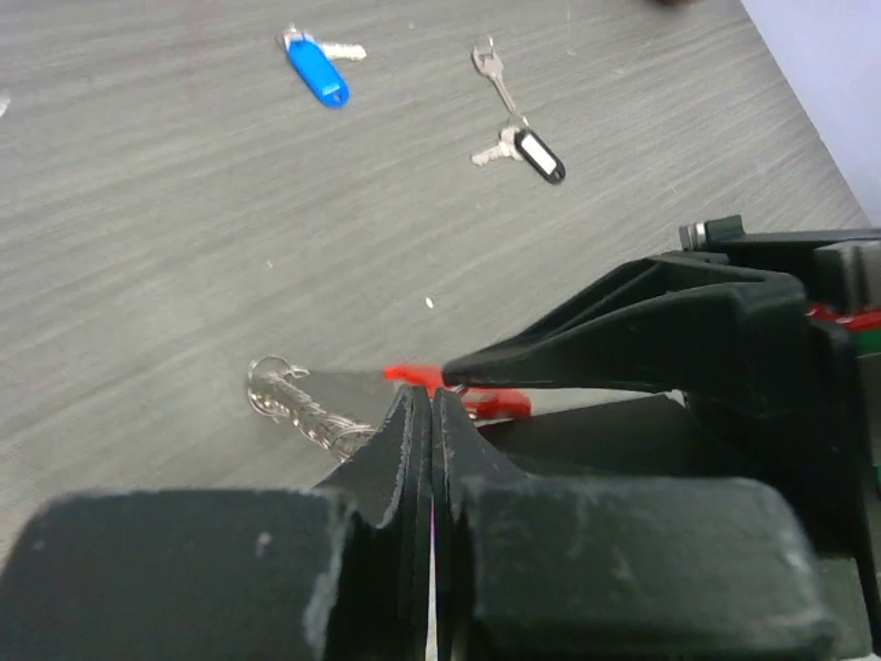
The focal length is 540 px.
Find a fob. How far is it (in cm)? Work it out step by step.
Location: (530, 145)
Edge pixels: (516, 132), (563, 179)
Span in pixels = sqrt((563 - 516)**2 + (179 - 132)**2) = 66 px
Actual span ~ 4.9 cm
Depth = focal length * actual span / span in pixels = 540 * 4.9 / 66 = 40.1 cm
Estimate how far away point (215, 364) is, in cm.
27.5
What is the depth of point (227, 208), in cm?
29.7
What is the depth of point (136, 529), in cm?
3.3
